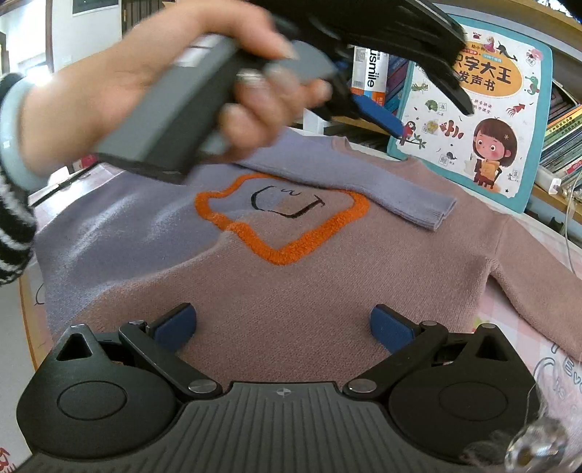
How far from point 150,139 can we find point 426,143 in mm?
391

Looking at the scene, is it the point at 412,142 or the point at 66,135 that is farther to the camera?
the point at 412,142

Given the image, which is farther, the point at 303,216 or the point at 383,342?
the point at 303,216

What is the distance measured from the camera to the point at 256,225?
0.21 metres

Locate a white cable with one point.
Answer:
(566, 224)

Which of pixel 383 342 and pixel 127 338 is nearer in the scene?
pixel 127 338

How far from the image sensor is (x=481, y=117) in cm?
28.2

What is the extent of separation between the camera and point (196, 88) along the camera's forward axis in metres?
0.10

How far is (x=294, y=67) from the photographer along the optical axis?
0.11 m

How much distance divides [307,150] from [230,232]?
0.703ft

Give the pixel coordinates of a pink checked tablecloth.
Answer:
(516, 320)

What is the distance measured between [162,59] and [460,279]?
0.732 ft

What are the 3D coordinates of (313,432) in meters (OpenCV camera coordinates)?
(0.006, 0.036, 0.042)

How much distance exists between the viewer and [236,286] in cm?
16.8

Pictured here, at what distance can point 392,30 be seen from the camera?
0.11 meters

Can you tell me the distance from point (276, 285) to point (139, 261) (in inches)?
4.07

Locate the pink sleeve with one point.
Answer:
(538,284)

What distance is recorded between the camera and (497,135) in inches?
10.75

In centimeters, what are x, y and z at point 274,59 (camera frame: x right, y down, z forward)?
(-0.4, -8.6, 10.6)

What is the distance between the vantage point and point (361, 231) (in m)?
0.22
